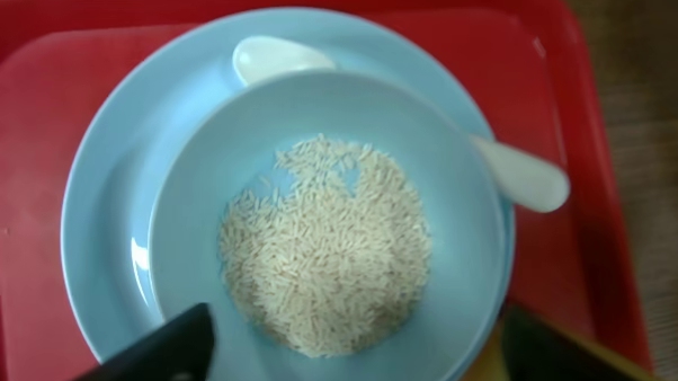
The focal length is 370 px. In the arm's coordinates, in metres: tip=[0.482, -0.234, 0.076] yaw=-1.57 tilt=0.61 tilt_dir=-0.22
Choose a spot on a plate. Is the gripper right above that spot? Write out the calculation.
Plate: at (101, 214)
Going straight down, the gripper lands at: (336, 291)
Gap right in the picture ≈ -0.097 m
Gap up in the picture ≈ 0.030 m
Picture right, in the arm's axes = (cos(yaw), sin(yaw)) = (cos(-1.57), sin(-1.57)) = (0.001, -1.000)
Picture up, in the arm's axes = (-sin(yaw), cos(yaw)) = (1.000, 0.001)
Move = gap right × picture right + gap up × picture up = -0.097 × (0.001, -1.000) + 0.030 × (1.000, 0.001) = (0.030, 0.097) m
New position = tip + move = (0.482, -0.234) + (0.030, 0.097) = (0.512, -0.137) m
Distance to move = √(0.030² + 0.097²) = 0.102 m
Lined up (within 0.02 m)? 0.102 ≥ 0.02, so no
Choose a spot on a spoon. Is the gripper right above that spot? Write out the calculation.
Spoon: at (520, 176)
Going straight down, the gripper lands at: (336, 291)
Gap right in the picture ≈ 0.075 m
Gap up in the picture ≈ 0.049 m
Picture right, in the arm's axes = (cos(yaw), sin(yaw)) = (cos(-1.57), sin(-1.57)) = (0.001, -1.000)
Picture up, in the arm's axes = (-sin(yaw), cos(yaw)) = (1.000, 0.001)
Move = gap right × picture right + gap up × picture up = 0.075 × (0.001, -1.000) + 0.049 × (1.000, 0.001) = (0.049, -0.075) m
New position = tip + move = (0.482, -0.234) + (0.049, -0.075) = (0.531, -0.309) m
Distance to move = √(0.049² + (-0.075)²) = 0.090 m
Lined up (within 0.02 m)? 0.090 ≥ 0.02, so no
